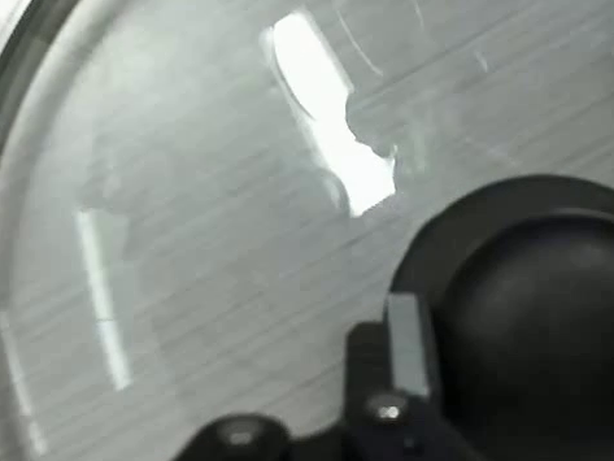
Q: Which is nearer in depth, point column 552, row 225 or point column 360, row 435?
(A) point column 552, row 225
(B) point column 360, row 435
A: (B)
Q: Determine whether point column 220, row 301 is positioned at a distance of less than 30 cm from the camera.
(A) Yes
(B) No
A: (A)
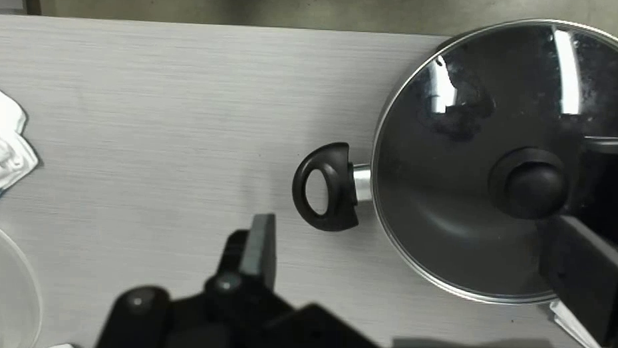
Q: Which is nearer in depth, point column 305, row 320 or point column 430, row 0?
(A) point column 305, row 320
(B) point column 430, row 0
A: (A)
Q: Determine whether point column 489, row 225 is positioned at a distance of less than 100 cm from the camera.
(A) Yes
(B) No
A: (A)
